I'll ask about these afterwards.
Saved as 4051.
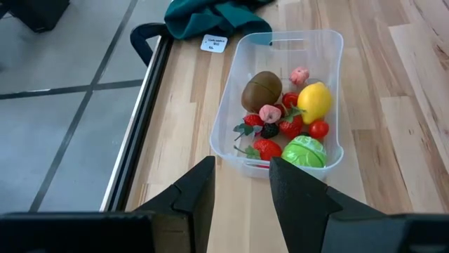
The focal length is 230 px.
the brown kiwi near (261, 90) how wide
6.3cm
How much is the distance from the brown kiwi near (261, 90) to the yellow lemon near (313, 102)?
7.0cm
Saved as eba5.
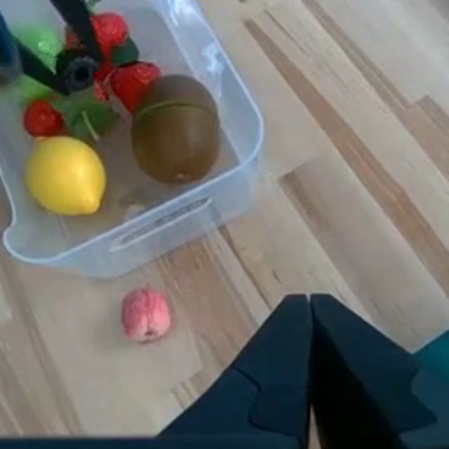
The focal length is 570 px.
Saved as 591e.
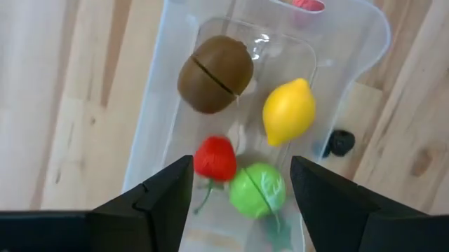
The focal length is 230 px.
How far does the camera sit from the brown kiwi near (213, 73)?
16.9cm
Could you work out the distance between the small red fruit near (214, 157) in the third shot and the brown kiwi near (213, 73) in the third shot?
7.1cm
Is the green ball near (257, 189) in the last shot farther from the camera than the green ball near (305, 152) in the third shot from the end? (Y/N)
N
